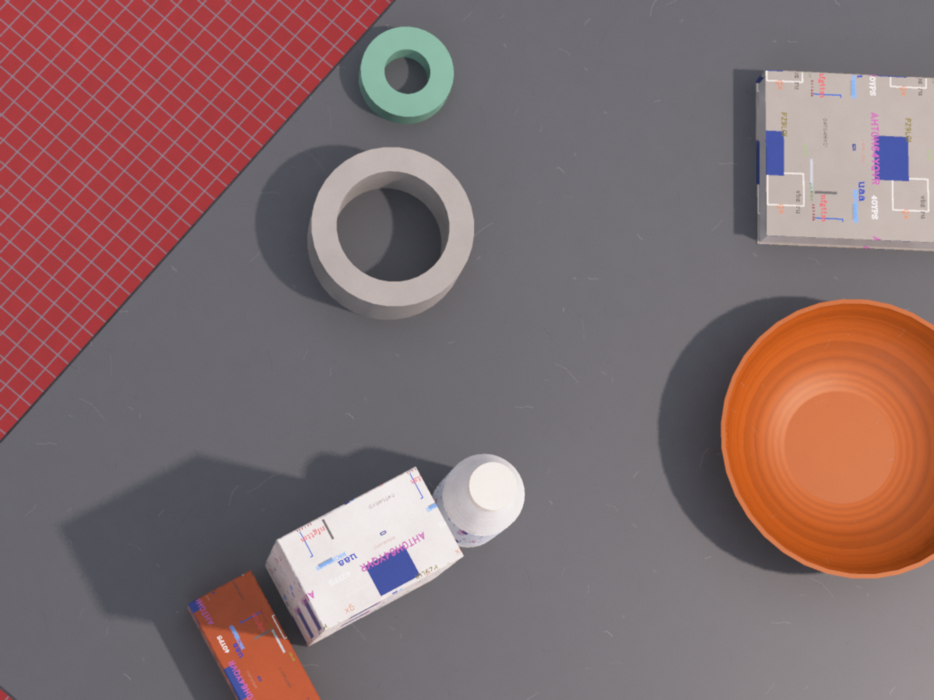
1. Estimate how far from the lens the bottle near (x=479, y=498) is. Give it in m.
1.54
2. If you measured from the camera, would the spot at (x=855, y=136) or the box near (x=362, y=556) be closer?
box near (x=362, y=556)
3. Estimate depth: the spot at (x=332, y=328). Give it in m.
1.68
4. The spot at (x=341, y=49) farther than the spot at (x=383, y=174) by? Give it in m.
0.95
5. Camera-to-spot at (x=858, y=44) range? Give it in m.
1.76
